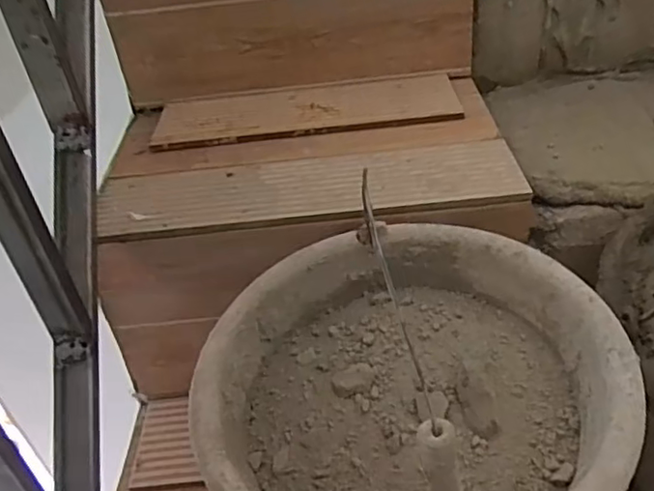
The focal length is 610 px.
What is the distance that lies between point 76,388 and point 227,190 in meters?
0.215

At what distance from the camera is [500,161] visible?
0.560m

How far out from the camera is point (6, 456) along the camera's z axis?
1.208ft

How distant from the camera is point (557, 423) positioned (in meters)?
0.422

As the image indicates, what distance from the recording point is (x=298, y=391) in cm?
45.5

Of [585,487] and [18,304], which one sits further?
[18,304]

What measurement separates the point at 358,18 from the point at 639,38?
332 millimetres

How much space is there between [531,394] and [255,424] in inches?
8.02

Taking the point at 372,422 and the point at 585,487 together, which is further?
the point at 372,422

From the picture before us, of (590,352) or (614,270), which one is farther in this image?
(614,270)

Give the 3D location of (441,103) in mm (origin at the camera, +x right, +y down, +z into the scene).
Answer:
(123, -152, 648)

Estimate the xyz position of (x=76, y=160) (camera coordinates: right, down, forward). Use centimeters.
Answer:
(-22.0, -7.5, 54.0)

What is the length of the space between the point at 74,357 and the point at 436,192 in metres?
0.330

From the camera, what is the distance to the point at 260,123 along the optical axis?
2.181 ft

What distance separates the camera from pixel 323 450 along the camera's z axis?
41.6cm

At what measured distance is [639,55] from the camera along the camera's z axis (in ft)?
2.350

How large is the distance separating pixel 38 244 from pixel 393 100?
0.400 meters

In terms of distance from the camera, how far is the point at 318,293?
19.87 inches

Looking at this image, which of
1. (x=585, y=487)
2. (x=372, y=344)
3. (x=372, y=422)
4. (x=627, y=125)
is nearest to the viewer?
(x=585, y=487)

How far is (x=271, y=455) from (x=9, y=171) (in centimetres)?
26.2

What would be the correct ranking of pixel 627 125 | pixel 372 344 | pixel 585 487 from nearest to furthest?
pixel 585 487 → pixel 372 344 → pixel 627 125

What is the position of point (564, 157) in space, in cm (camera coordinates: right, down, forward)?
(23.8, -8.9, 60.3)

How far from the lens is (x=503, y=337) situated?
0.470 m
